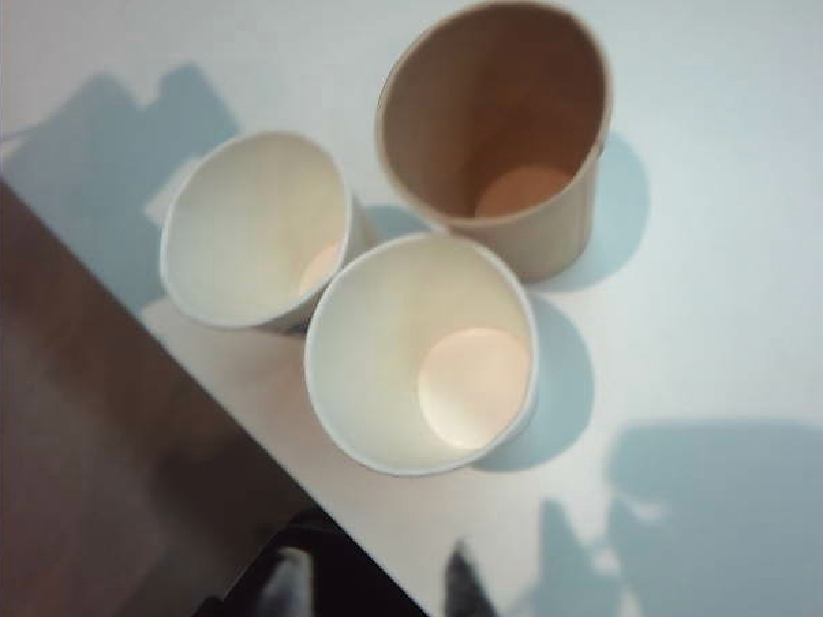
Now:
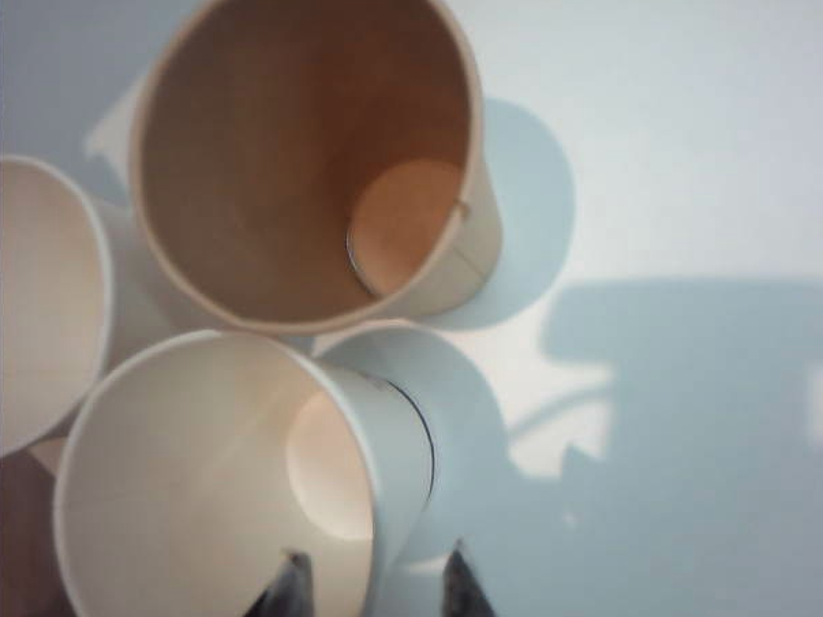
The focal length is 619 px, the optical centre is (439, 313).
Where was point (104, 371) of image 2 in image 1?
[344, 263]
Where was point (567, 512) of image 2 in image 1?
[639, 427]
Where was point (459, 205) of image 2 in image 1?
[597, 143]
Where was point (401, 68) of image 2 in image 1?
[543, 86]
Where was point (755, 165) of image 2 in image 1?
[787, 175]
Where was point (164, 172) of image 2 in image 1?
[394, 138]
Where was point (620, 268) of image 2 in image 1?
[684, 246]
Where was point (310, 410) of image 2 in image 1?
[436, 349]
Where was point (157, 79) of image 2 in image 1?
[398, 79]
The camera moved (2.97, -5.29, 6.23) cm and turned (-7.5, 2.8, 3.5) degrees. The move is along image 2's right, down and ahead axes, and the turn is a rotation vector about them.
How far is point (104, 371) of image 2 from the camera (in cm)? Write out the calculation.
Match in image 1: (344, 263)
Lens distortion: small
With the camera's turn undone = (344, 263) rotated by (7.5, -2.8, -3.5) degrees = (305, 186)
Parallax in x = 305 - 104 = 201 px
Pixels from centre = 305 - 439 = -134 px
Depth = (focal length * move right - pixels from centre * move ahead) / parallax = (619 * 2.97 - (-134) * 6.23) / 201 = (1838.43 - (-834.82)) / 201 = 2673.25 / 201 = 13.3 cm
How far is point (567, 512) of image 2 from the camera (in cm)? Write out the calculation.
Match in image 1: (639, 427)
Lens distortion: small
With the camera's turn undone = (639, 427) rotated by (7.5, -2.8, -3.5) degrees = (607, 333)
Parallax in y = 333 - 512 = -179 px
Pixels from centre = 333 - 313 = 20 px
Depth = (focal length * move down - pixels from centre * move ahead) / parallax = (619 * (-5.29) - 20 * 6.23) / (-179) = (-3274.51 - 124.6) / (-179) = -3399.11 / (-179) = 19.0 cm
